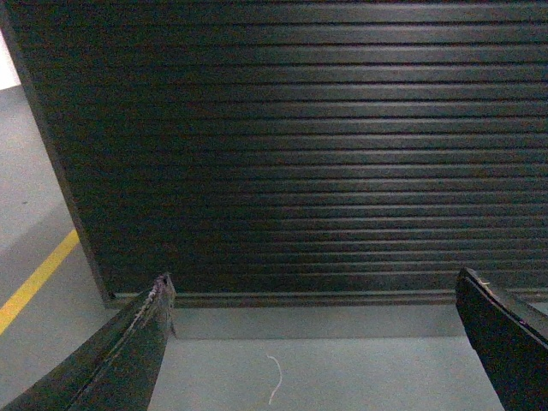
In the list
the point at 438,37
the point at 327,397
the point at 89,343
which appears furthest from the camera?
the point at 327,397

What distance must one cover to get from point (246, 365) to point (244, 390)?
49mm

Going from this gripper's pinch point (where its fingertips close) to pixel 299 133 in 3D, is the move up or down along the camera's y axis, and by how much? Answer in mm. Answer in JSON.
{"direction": "up", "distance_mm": 136}

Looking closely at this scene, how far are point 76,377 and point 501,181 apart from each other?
0.599 meters

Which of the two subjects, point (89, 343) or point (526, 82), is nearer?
point (89, 343)

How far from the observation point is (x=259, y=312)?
0.678m

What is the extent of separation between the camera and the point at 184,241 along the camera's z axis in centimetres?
58.1

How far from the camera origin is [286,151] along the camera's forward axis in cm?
50.2

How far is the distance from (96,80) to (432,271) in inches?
23.86

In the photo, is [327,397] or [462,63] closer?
[462,63]

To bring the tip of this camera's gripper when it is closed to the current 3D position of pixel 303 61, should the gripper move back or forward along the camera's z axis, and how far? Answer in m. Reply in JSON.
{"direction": "forward", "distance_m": 0.338}

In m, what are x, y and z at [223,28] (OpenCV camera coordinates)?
(-0.070, -0.226, 0.420)

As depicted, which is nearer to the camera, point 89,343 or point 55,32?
point 89,343

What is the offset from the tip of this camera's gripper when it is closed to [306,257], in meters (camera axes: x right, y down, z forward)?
(0.035, 0.054, 0.501)

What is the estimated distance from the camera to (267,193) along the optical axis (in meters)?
0.527

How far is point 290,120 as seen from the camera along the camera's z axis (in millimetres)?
480

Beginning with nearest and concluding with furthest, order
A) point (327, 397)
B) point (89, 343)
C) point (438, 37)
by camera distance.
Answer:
point (89, 343) → point (438, 37) → point (327, 397)

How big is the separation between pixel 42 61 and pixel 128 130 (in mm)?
126

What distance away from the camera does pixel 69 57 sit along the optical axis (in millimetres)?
436

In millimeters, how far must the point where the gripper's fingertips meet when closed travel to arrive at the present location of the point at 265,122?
410

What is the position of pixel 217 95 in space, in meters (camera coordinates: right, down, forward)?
(-0.084, -0.158, 0.462)

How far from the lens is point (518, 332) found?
0.247 feet

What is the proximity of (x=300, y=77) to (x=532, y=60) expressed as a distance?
0.296m

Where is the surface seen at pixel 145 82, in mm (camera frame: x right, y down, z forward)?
(-177, -172, 452)

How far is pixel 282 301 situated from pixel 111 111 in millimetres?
428

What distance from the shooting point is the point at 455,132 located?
47.9cm

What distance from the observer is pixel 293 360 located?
67.2 cm
